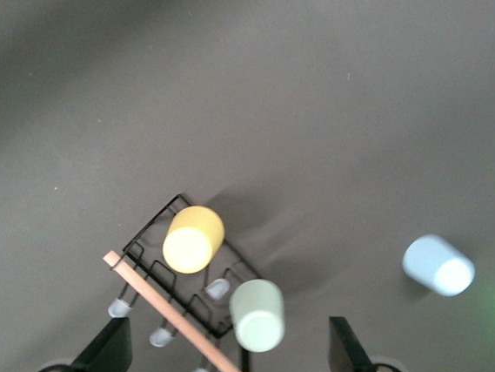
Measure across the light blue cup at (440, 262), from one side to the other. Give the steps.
Physical size: about 7.5 cm
Opposite edges: (425, 286), (452, 246)
Apparent size = sqrt((452 - 425)^2 + (286 - 246)^2) = 48 px
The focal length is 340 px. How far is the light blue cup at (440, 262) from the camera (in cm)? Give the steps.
Depth = focal length * physical size / apparent size = 340 * 7.5 / 48 = 53.1 cm
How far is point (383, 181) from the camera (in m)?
0.543
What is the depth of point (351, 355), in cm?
11.7
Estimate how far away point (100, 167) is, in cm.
51.5
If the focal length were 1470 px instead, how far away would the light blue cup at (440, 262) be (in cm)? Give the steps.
Depth = focal length * physical size / apparent size = 1470 * 7.5 / 48 = 229.7 cm
